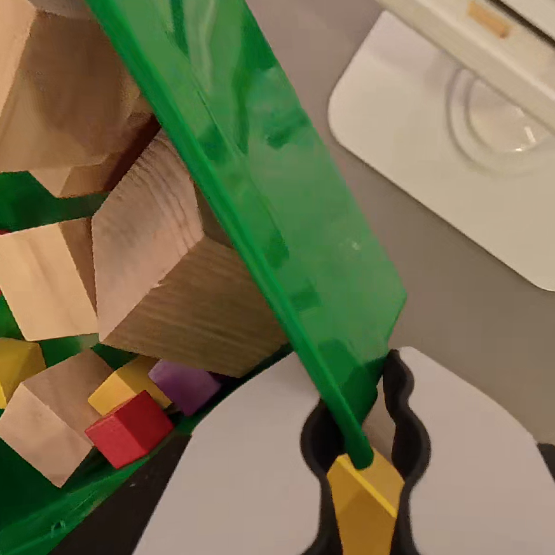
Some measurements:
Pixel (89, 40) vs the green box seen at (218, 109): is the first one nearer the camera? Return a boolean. False
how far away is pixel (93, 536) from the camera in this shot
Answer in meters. 0.073 m
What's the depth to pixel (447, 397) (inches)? 3.8 in
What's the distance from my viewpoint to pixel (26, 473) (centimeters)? 29.4 cm
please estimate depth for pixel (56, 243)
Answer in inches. 7.7 in
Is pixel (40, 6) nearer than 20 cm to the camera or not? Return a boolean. True
